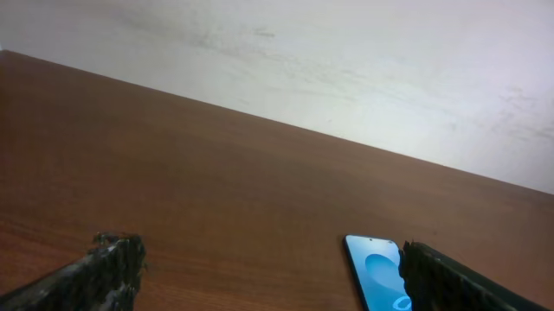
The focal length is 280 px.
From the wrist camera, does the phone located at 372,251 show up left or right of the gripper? Right, as far as I can tell.
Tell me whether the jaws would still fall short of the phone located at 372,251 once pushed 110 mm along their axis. Yes
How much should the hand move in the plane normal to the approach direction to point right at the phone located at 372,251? Shift 117 mm right and 185 mm down.
